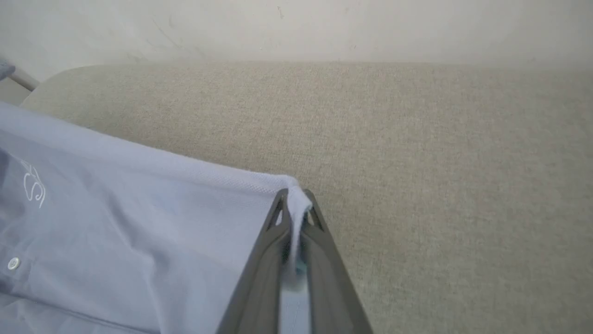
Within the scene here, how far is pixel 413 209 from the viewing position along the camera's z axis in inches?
6.92

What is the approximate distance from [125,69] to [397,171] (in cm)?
44.4

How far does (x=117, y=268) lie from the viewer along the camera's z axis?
18.5 centimetres

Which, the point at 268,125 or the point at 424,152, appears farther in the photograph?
the point at 268,125

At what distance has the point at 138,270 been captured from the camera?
0.181 metres

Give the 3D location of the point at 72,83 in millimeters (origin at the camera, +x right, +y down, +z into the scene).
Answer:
(-395, -147, 385)

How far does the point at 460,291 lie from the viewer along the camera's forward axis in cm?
14.5

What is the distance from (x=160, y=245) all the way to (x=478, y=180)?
0.264m

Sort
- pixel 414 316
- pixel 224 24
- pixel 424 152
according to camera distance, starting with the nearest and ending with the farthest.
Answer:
1. pixel 414 316
2. pixel 424 152
3. pixel 224 24

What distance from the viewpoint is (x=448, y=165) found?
18.9 cm

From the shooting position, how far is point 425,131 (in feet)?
0.689

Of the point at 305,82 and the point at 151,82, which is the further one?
the point at 151,82

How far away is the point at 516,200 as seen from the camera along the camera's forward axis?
0.166 meters

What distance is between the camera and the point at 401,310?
14.7cm

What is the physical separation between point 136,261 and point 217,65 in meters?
0.271

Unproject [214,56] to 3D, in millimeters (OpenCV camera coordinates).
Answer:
(-185, -249, 514)

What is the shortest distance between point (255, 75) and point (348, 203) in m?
0.211

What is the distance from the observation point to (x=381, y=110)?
23.1 centimetres

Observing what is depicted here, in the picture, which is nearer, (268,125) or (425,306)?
(425,306)

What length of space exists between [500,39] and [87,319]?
61.0cm

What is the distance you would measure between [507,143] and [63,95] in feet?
2.003

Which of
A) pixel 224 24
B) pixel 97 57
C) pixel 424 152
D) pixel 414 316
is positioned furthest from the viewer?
pixel 97 57

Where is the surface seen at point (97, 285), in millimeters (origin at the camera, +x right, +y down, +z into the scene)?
(-165, 99, 182)
